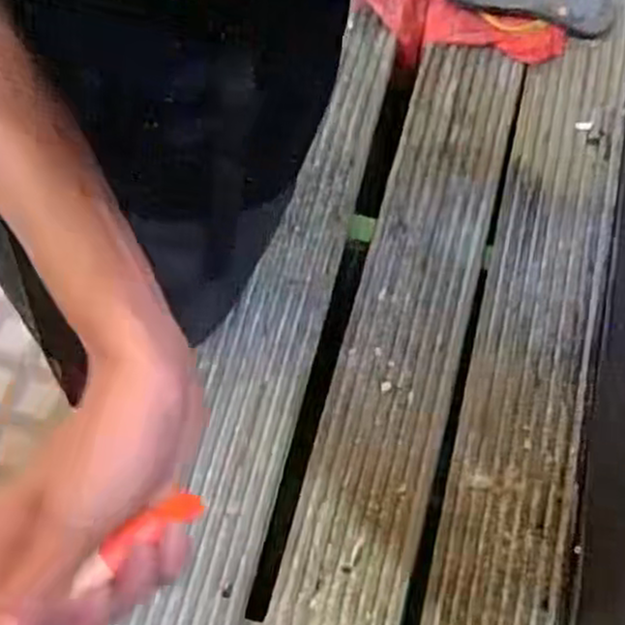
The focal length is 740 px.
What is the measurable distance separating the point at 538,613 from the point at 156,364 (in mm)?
585

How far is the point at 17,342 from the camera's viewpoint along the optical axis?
140.6 centimetres

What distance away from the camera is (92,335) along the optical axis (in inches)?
12.85

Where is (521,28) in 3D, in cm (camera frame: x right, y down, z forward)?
(28.7, -38.8, 103.1)

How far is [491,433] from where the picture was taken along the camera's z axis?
2.677ft

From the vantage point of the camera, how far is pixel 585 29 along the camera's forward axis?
1.021 m

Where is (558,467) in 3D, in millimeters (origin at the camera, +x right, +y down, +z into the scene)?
(267, 169, 788)

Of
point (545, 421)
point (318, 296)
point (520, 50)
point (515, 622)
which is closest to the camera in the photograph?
point (515, 622)

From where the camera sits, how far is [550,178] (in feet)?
3.108

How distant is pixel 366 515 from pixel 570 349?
0.300 meters

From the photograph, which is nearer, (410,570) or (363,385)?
(410,570)

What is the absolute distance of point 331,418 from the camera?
2.756 ft

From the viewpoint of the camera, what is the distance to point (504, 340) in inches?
33.86

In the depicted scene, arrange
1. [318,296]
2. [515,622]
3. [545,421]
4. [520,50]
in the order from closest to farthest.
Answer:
[515,622], [545,421], [318,296], [520,50]

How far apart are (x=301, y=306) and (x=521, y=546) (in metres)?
0.370

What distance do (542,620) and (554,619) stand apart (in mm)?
13

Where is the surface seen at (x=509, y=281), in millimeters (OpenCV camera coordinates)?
(239, -37, 893)

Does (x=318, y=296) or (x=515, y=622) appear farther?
(x=318, y=296)

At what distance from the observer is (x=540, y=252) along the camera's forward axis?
906mm

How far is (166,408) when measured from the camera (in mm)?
305

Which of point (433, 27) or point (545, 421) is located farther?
point (433, 27)

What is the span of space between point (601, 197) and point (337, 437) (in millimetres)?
447

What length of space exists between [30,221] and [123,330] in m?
0.082
